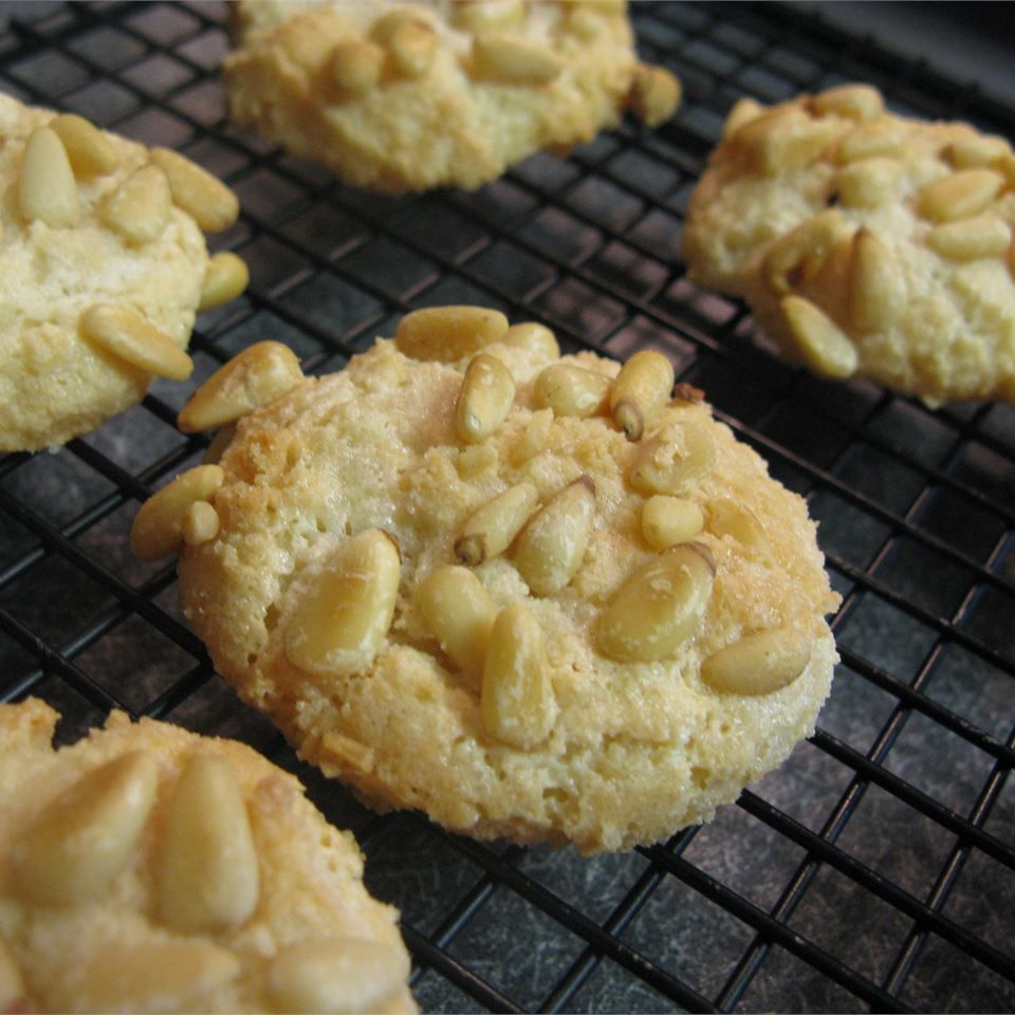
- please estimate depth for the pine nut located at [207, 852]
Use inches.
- 5.0in
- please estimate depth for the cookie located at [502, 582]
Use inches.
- 5.8in
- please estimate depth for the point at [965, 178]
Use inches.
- 7.6in
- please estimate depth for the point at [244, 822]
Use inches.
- 5.1in
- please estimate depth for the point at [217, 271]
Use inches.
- 7.2in
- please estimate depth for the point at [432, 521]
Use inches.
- 6.0in
